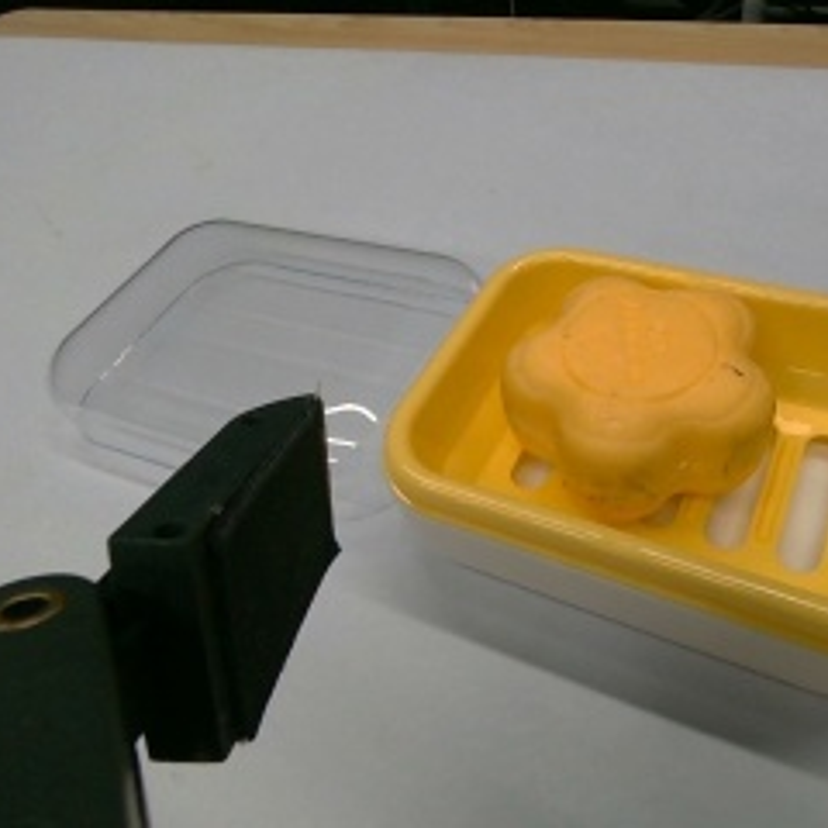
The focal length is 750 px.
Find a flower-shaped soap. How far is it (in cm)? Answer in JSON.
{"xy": [636, 391], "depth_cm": 16.7}
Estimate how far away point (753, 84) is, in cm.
33.7
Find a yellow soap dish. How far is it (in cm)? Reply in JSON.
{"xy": [653, 567], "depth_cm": 15.1}
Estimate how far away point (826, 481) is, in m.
0.193
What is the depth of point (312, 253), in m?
0.295
